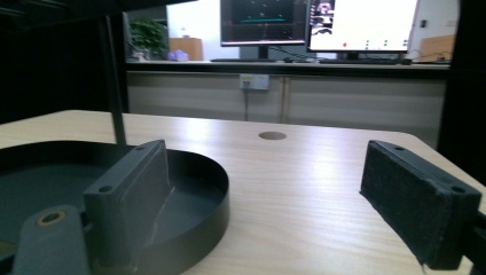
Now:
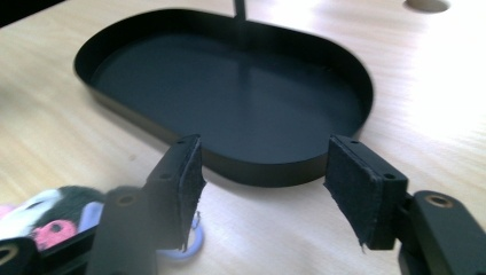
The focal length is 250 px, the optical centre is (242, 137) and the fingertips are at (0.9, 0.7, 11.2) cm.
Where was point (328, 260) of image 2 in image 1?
out of view
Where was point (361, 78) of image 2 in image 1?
[223, 177]
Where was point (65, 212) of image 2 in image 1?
out of view
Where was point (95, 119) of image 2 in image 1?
out of view
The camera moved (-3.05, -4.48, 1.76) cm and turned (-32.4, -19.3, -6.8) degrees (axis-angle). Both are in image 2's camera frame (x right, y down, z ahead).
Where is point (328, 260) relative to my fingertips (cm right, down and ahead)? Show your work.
Same point in image 1: out of view, so can't triangulate
Estimated depth ≈ 13.7 cm
Right of the camera = (x − centre x) × depth / focal length = (328 − 242) × 13.7 / 250 = 4.7 cm
Down from the camera = (y − centre y) × depth / focal length = (260 − 137) × 13.7 / 250 = 6.7 cm
Offset = (right, down, depth) − fingertips = (4.7, 6.7, 13.7) − (0.9, 0.7, 11.2) = (3.8, 6.0, 2.5) cm
If I closed now, would that point be between the fingertips? no
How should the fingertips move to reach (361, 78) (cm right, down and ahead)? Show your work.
Same point in image 1: (223, 177)
Lens distortion: small
Corrected for the turn = (223, 177) rotated by (32.4, 19.3, 6.8) degrees = (317, 30)
Parallax in y = 30 − 78 = -48 px
Pixels from centre = 30 − 137 = -107 px
Depth = (focal length × move down − pixels from centre × move ahead) / parallax = (250 × (-4.48) − (-107) × 1.76) / (-48) = (-1120 − (-188.32)) / (-48) = -931.68 / (-48) = 19.4 cm
Right of the camera = (x − centre x) × depth / focal length = (361 − 242) × 19.4 / 250 = 9.2 cm
Down from the camera = (y − centre y) × depth / focal length = (78 − 137) × 19.4 / 250 = -4.6 cm
Offset = (right, down, depth) − fingertips = (9.2, -4.6, 19.4) − (0.9, 0.7, 11.2) = (8.3, -5.3, 8.2) cm
If I closed now, would that point be between the fingertips? no
